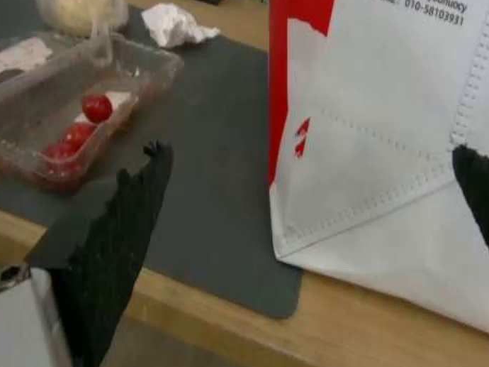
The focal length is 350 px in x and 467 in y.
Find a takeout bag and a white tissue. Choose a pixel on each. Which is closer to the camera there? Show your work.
Takeout bag: at (436, 25), depth ≈ 18.9 cm
White tissue: at (171, 25), depth ≈ 47.6 cm
Comparison: 18.9 < 47.6
Closer to the camera: takeout bag
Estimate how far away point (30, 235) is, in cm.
23.8
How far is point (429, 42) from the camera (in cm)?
19.2
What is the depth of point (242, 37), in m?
0.614
